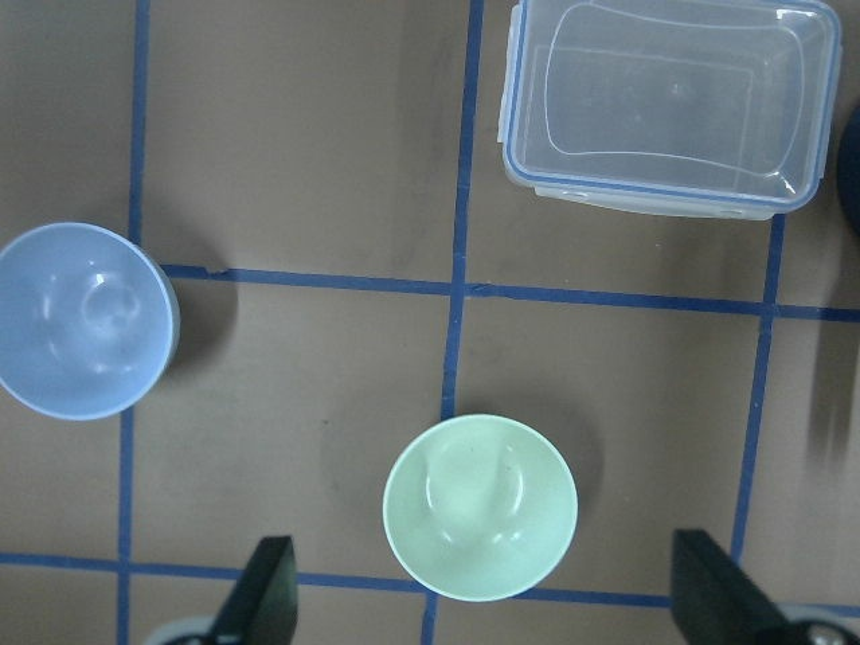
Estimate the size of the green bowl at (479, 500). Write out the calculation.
Real span ~ 13.4 cm
Edges: (383, 508), (577, 508)
Apparent span = 577 - 383 = 194 px
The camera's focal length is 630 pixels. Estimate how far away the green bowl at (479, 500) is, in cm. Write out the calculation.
Depth = focal length * real span / apparent span = 630 * 13.4 / 194 = 43.5 cm
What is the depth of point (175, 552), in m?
0.491
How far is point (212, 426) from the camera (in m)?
0.481
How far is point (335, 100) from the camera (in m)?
0.456
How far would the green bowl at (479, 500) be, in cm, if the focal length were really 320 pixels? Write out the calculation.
Depth = focal length * real span / apparent span = 320 * 13.4 / 194 = 22.1 cm
